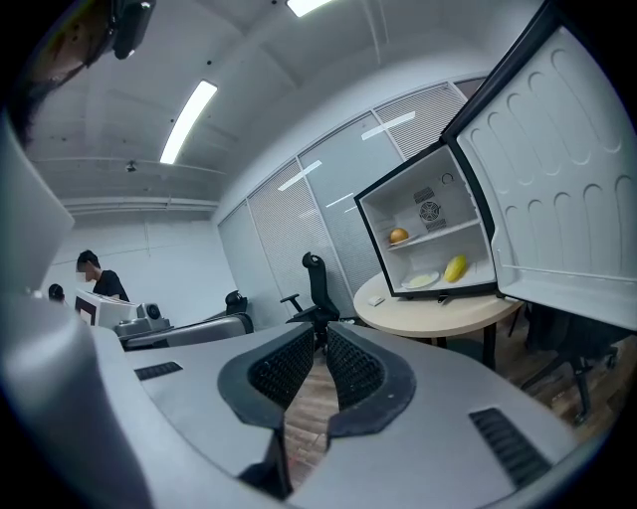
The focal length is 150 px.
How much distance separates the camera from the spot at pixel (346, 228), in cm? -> Relative to the camera, the spot at pixel (346, 228) sits at a depth of 163.2 cm.
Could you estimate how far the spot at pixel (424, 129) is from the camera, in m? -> The spot at pixel (424, 129) sits 1.096 m from the camera.
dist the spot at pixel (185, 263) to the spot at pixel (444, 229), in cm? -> The real-world distance between the spot at pixel (185, 263) and the spot at pixel (444, 229) is approximately 328.7 cm.
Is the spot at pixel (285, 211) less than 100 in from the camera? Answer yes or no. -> Yes
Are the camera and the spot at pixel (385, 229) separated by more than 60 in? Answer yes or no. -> No
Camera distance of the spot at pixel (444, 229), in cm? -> From the lens, the spot at pixel (444, 229) is about 48.9 cm away.
